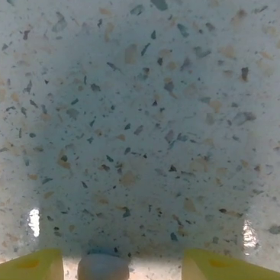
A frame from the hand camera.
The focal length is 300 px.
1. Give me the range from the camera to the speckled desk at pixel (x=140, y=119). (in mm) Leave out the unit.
86
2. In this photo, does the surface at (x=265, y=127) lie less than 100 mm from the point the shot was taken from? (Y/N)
Y
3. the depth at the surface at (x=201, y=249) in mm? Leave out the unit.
88
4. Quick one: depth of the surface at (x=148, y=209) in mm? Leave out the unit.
93
